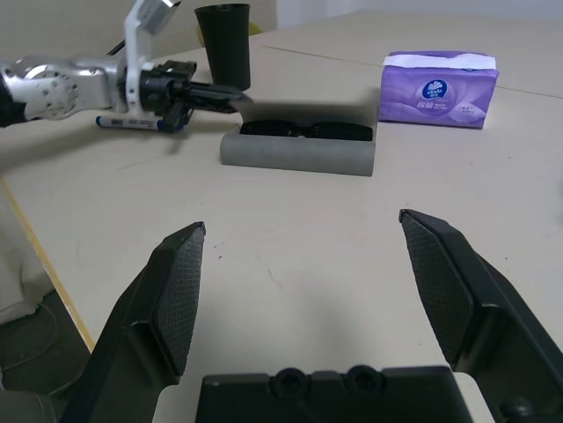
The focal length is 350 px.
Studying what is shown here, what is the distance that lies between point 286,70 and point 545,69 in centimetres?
42.7

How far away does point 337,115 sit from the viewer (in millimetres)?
352

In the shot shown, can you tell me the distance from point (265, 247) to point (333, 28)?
0.869 m

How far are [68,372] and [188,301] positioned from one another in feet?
3.976

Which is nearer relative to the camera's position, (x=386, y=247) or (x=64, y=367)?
(x=386, y=247)

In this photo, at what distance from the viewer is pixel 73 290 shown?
229 millimetres

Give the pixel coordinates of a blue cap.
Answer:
(164, 126)

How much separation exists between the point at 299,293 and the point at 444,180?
7.38 inches

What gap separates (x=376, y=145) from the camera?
1.233 feet

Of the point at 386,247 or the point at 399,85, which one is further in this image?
the point at 399,85

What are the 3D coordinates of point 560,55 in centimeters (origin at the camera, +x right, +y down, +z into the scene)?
(50.2, -27.5, 60.3)

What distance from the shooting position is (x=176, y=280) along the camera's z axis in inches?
3.81

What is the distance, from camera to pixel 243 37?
50.4cm

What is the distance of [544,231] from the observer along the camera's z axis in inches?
10.00

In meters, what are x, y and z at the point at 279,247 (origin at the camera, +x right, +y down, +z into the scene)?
(0.002, 0.027, 0.261)

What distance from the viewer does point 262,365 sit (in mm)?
184

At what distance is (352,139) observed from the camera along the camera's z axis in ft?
1.079
